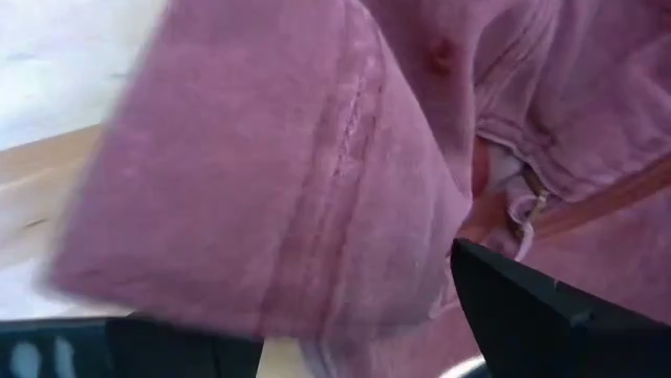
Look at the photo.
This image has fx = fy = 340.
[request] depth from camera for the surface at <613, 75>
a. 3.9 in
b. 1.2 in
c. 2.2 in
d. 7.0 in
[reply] a
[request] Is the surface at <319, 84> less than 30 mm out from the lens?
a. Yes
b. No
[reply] b
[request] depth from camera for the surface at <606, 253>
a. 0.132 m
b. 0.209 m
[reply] a
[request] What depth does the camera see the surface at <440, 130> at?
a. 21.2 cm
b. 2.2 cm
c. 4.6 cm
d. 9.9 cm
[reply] d
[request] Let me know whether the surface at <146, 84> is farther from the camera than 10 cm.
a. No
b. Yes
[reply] a
